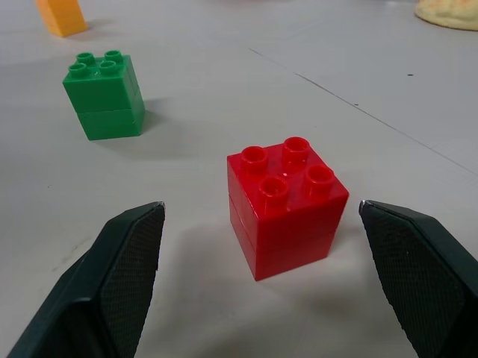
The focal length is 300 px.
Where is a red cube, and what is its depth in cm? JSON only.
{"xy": [287, 199], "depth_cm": 8.8}
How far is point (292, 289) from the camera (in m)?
0.102
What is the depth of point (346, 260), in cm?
10.9
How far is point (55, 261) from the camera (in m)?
0.113
